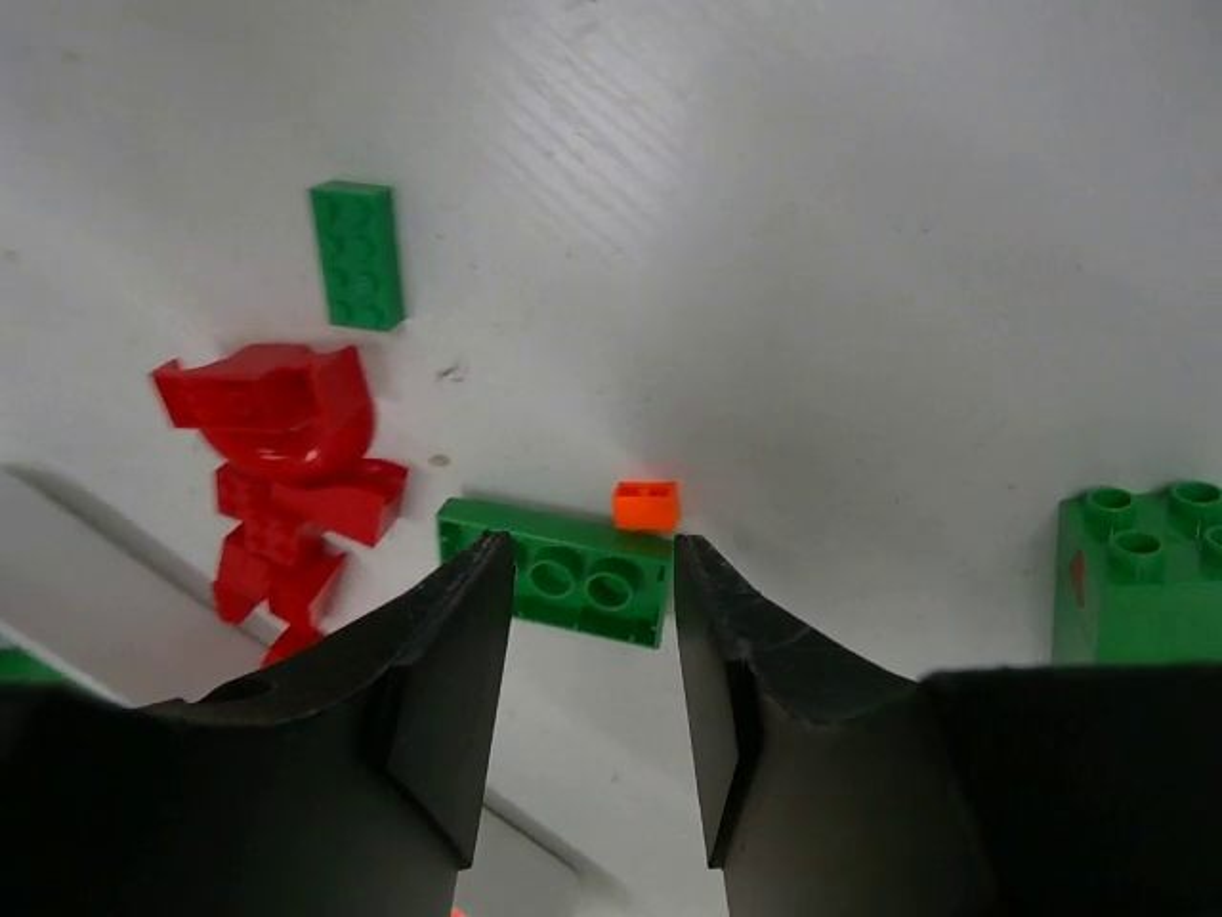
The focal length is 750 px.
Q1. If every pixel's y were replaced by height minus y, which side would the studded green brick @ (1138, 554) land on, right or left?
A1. right

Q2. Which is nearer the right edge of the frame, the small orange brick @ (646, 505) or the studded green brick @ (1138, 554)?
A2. the studded green brick

